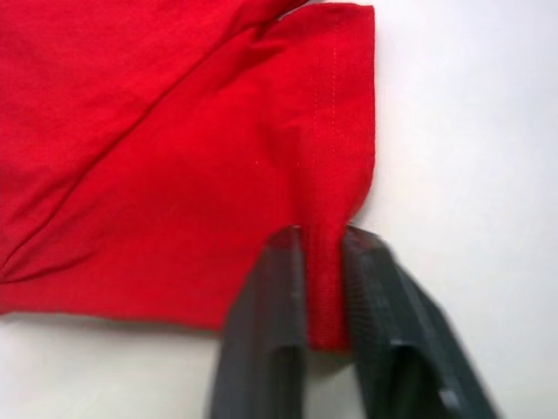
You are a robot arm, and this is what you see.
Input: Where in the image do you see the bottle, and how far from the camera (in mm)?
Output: no bottle visible
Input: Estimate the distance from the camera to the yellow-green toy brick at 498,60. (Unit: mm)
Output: yellow-green toy brick not found
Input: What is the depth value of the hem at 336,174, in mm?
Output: approx. 101 mm
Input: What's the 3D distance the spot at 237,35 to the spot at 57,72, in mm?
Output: approx. 80 mm
